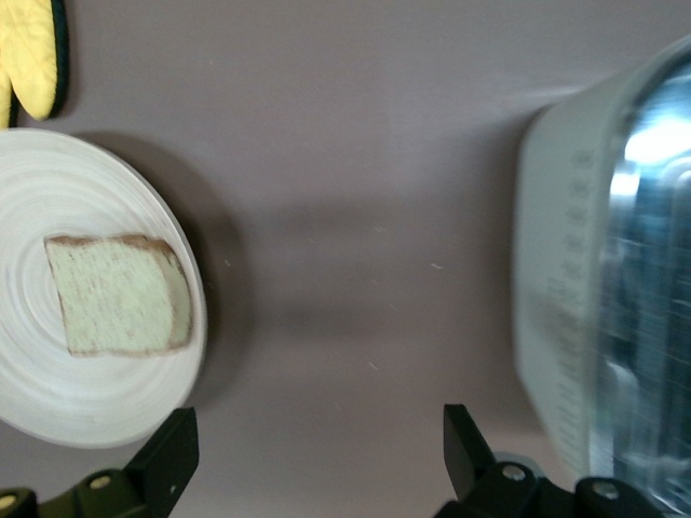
- the depth at the surface at (340,309), in centimetres? No need to be exact. Tell me briefly.
- Looking through the camera, the surface at (340,309) is about 38 cm away.
- the depth at the surface at (40,409), in centimetres? No need to be exact. Tell me briefly.
- Looking through the camera, the surface at (40,409) is about 43 cm away.
- the depth at the surface at (284,411), in centimetres? No need to be exact. Tell me briefly.
- Looking through the camera, the surface at (284,411) is about 41 cm away.
- the depth at the surface at (52,451), in centimetres? No need to be exact. Tell me briefly.
- Looking through the camera, the surface at (52,451) is about 47 cm away.
- the depth at the surface at (536,202), in centimetres? No need to be exact. Tell me briefly.
- Looking through the camera, the surface at (536,202) is about 25 cm away.
- the depth at the surface at (408,256), in centimetres? No need to be exact. Tell me briefly.
- Looking through the camera, the surface at (408,256) is about 36 cm away.
- Tell me if the surface at (261,305) is nearer to the camera than 50 cm.
- yes
